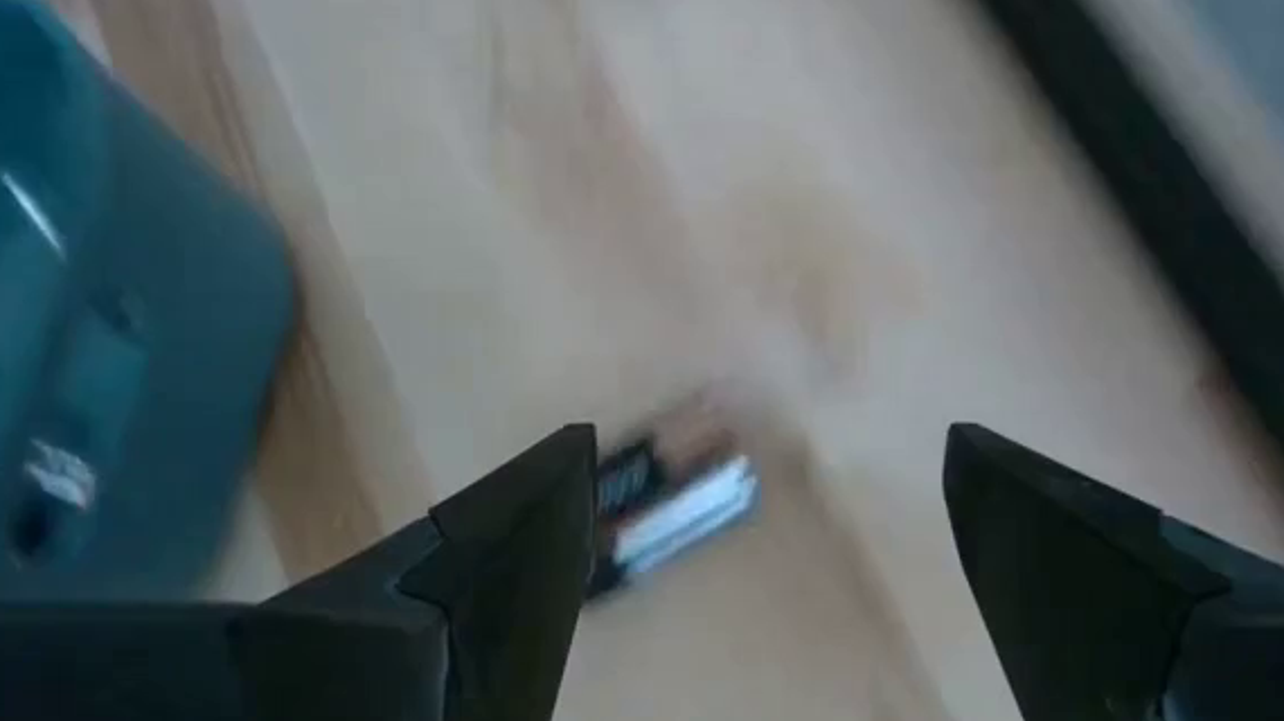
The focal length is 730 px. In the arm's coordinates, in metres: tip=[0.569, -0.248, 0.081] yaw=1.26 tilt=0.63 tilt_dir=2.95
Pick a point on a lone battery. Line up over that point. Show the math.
Lone battery: pixel (672, 514)
Spot straight below the gripper: (767, 483)
Offset right in the image ≈ -0.022 m
Offset up in the image ≈ -0.007 m
Image right, in the arm's axes = (cos(yaw), sin(yaw)) = (cos(1.26), sin(1.26)) = (0.306, 0.952)
Image up, in the arm's axes = (-sin(yaw), cos(yaw)) = (-0.952, 0.306)
Move = offset right × image right + offset up × image up = -0.022 × (0.306, 0.952) + (-0.007) × (-0.952, 0.306) = (0.000, -0.023) m
Goal = tip + move = (0.569, -0.248) + (0.000, -0.023) = (0.569, -0.271) m
Length of the move = √(0.000² + (-0.023)²) = 0.023 m
Already lined up (within 0.02 m)? 0.023 ≥ 0.02, so no
